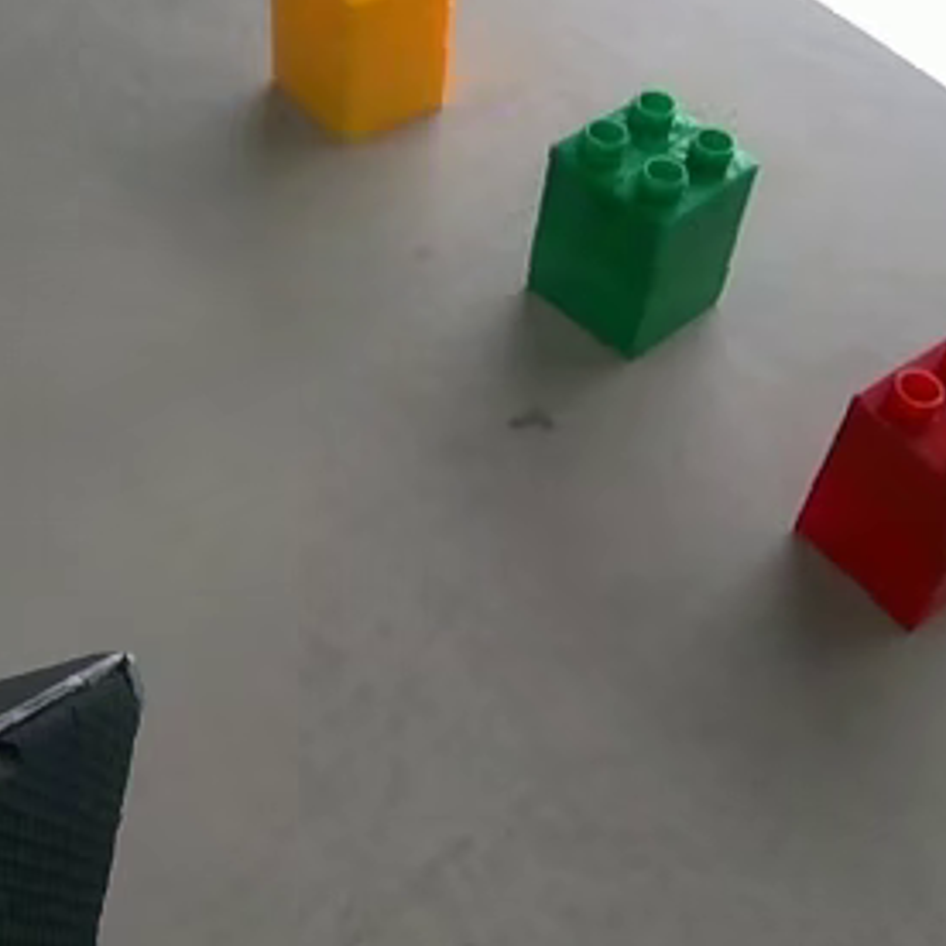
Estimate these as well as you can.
Please say which way the green cube near (642,207) must be moved horizontally for it to be centred in this photo.
(a) left (b) right

a

Is the green cube near (642,207) narrow enough to grasp if the fingers open to 1.8 centimetres?
(a) No (b) Yes

a

